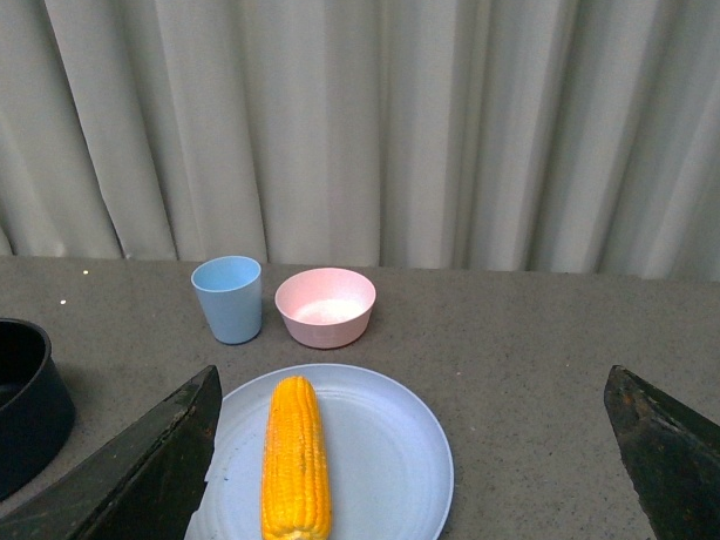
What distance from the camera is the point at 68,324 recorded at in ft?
1.954

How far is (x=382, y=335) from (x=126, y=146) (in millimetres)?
425

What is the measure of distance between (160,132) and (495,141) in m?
0.458

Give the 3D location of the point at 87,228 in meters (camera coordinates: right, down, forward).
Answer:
(-0.420, -0.064, 0.721)

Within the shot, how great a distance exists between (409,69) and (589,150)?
0.257m

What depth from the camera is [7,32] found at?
0.565 m

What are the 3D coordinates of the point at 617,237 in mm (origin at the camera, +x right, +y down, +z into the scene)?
(386, -48, 691)

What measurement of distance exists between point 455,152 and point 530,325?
0.246 m

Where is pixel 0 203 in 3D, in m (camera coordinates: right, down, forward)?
(-0.561, -0.103, 0.729)

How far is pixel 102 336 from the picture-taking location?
1.881 ft

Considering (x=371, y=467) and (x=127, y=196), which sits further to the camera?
(x=127, y=196)

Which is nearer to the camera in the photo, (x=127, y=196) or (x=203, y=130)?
(x=203, y=130)

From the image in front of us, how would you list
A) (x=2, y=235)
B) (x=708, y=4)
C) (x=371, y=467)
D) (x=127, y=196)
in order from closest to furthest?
1. (x=371, y=467)
2. (x=708, y=4)
3. (x=127, y=196)
4. (x=2, y=235)

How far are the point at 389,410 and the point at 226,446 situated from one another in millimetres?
152

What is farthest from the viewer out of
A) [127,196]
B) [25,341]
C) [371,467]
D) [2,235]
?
[2,235]

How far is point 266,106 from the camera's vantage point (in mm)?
612

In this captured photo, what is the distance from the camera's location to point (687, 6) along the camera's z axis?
0.530 m

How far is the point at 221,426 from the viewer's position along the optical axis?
42.3 centimetres

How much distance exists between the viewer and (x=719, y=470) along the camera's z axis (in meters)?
0.071

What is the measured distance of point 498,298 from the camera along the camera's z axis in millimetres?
635

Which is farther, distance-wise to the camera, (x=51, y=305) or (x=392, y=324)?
(x=51, y=305)

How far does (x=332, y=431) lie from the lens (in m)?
0.433

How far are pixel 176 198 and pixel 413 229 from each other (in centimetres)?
35.2
